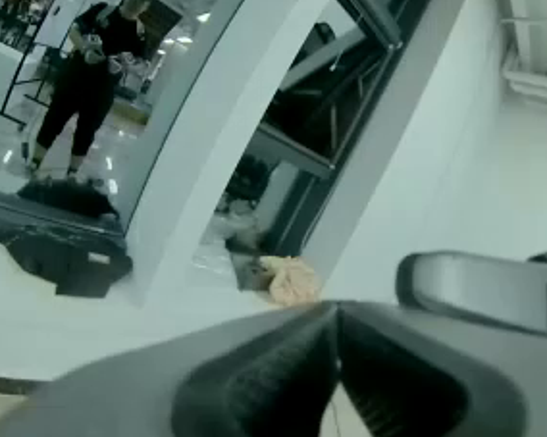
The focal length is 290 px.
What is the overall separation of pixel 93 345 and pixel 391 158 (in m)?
1.26

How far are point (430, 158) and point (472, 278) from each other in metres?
1.61

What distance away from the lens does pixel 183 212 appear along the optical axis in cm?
78.1

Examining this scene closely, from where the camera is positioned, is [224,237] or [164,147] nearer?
[164,147]

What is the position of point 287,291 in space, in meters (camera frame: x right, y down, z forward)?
(0.058, 0.318, 1.265)

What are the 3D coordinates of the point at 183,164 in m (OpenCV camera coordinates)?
(-0.263, -0.150, 0.830)

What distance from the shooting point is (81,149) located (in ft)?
6.55

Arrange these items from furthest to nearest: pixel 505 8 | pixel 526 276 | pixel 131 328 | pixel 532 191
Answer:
pixel 532 191
pixel 505 8
pixel 131 328
pixel 526 276

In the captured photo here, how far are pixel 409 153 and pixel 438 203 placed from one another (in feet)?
2.43

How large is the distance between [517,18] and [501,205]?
1.47m

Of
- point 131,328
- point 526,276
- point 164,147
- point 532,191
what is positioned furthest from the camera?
point 532,191

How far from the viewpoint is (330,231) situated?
4.565ft

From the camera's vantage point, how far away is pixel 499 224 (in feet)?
6.42

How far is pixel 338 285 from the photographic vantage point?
1440 mm

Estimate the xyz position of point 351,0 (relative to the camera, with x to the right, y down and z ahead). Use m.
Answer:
(0.309, -0.919, 0.976)

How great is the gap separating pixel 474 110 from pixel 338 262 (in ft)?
4.71

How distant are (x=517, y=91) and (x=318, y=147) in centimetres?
209.9

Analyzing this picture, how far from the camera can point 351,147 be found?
1.37m

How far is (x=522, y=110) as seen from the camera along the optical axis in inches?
72.19

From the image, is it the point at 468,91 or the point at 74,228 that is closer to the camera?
the point at 74,228

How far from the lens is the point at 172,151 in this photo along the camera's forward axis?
91.3 cm

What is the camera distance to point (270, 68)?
0.70 meters

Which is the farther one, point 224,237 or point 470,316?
point 224,237
